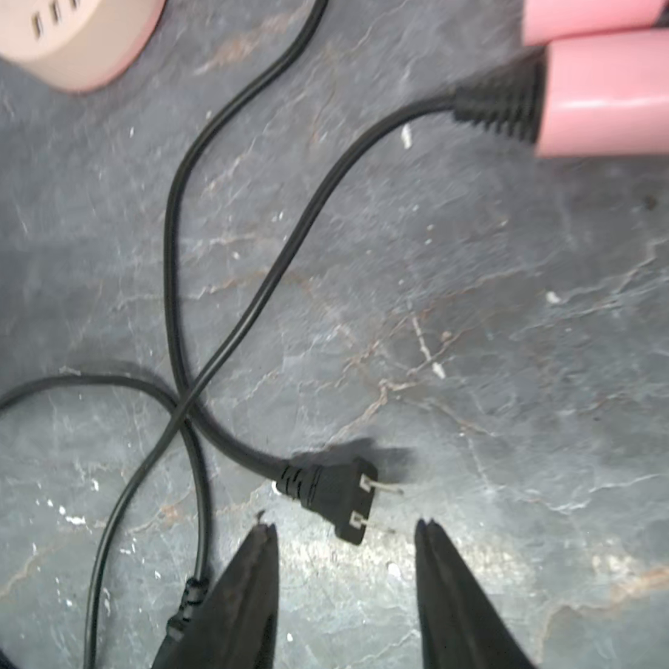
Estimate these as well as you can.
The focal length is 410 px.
In the wrist view, the vertical jog that puts the tool tip in line with the round beige socket hub seen at (65, 8) is 12.1 centimeters up.
Projected onto the approach axis, the distance from the fingertips to the round beige socket hub seen at (65, 8) comes to 16.2 centimeters.
With the gripper as reference, the round beige socket hub seen at (65, 8) sits to the left.
